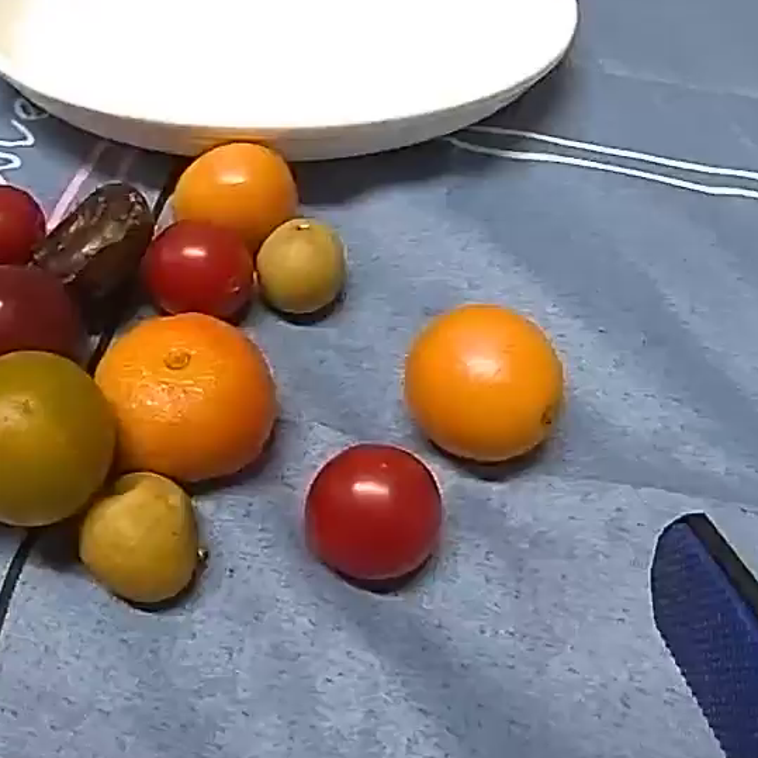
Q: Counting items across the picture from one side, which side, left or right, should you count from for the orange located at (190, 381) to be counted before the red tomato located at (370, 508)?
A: left
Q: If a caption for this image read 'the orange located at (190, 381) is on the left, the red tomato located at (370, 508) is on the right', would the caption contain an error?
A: no
